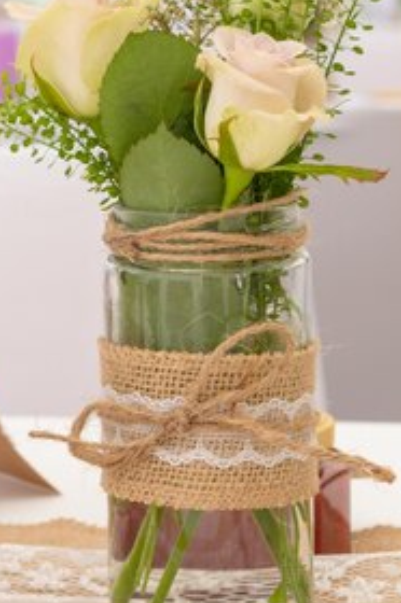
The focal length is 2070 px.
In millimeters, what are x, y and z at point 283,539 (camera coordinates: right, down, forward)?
(33, 95, 840)

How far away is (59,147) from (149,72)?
0.06m

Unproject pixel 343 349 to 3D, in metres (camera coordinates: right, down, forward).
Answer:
(0.14, 0.05, 2.08)

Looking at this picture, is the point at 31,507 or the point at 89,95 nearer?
the point at 89,95

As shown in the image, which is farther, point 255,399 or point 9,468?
point 9,468

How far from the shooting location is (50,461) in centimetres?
123

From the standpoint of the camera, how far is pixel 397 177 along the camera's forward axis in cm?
213

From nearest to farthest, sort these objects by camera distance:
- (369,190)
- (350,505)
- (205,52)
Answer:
(205,52) < (350,505) < (369,190)

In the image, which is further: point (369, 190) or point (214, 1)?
point (369, 190)

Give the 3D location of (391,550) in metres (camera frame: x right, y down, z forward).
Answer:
(0.09, 0.12, 1.00)

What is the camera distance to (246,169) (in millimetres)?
798

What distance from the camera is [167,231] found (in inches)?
31.7

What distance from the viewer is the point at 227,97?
78cm

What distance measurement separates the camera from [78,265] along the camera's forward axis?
1.72 metres

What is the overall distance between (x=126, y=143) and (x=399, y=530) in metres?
0.30

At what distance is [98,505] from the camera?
3.76 ft

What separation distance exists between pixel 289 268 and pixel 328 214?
1.27 metres

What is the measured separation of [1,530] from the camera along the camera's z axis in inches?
41.5

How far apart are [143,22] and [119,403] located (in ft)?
0.50

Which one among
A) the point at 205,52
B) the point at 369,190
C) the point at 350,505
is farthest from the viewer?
the point at 369,190

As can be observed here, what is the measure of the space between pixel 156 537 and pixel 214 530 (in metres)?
0.02

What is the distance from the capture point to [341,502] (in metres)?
1.01

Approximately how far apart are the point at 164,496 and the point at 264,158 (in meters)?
0.14
